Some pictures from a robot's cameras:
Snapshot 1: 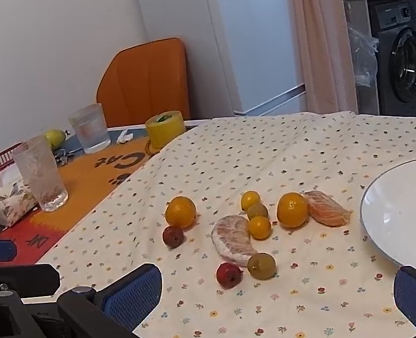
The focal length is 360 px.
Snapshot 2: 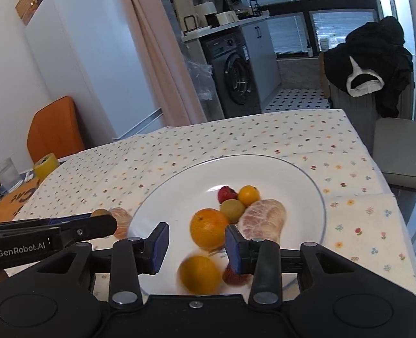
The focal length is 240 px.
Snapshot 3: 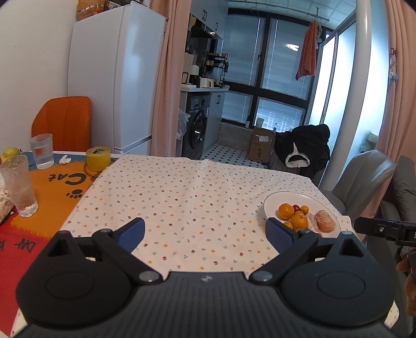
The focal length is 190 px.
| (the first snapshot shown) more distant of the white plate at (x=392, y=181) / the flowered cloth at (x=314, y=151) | flowered cloth |
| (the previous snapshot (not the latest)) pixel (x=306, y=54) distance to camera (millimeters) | 2271 |
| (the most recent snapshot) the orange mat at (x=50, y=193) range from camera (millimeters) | 379 |
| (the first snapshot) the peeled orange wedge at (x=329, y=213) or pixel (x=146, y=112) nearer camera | peeled orange wedge at (x=329, y=213) |
